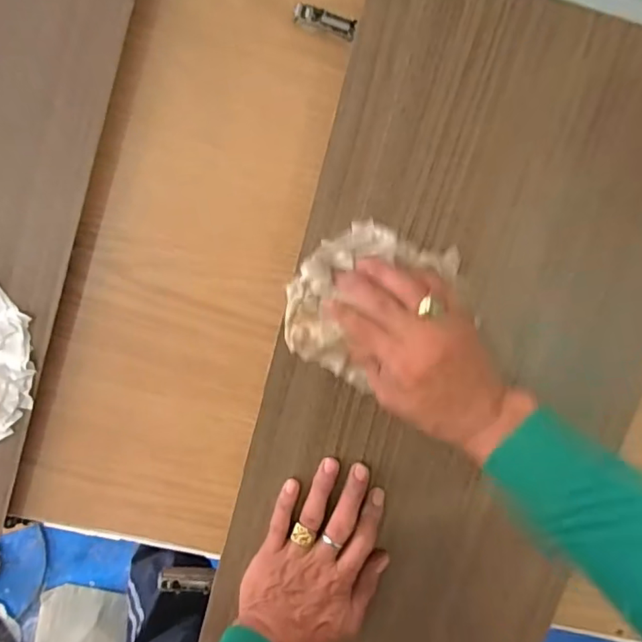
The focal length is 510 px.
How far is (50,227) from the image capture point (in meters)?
0.406

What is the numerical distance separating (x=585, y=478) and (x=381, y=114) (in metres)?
0.321

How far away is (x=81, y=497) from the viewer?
508 mm

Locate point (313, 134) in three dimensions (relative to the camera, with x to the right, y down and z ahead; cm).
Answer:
(-0.9, -16.8, 45.1)

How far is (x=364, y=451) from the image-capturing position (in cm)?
50.7

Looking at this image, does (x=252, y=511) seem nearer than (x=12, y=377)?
No

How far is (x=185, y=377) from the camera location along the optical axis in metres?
0.499

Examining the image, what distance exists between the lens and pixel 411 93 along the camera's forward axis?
0.426 metres

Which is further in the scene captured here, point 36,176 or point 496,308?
point 496,308

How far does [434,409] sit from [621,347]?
220 millimetres

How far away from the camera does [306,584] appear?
487mm

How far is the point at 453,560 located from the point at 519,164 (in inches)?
15.50

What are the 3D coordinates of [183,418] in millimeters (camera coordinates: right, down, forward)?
(-140, 98, 512)

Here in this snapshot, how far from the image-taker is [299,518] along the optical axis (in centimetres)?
49.4

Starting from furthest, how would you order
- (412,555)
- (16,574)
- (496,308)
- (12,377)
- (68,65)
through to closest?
(16,574) → (412,555) → (496,308) → (12,377) → (68,65)

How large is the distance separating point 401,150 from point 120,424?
371 mm

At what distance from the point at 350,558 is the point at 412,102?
16.17 inches

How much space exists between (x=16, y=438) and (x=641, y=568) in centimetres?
49.1

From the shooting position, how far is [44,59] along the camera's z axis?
14.77 inches

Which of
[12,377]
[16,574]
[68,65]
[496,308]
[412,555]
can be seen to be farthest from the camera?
[16,574]

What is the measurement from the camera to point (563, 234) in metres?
0.484

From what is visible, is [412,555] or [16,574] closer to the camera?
[412,555]

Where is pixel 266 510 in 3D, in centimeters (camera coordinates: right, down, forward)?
(-5.5, 18.2, 50.2)
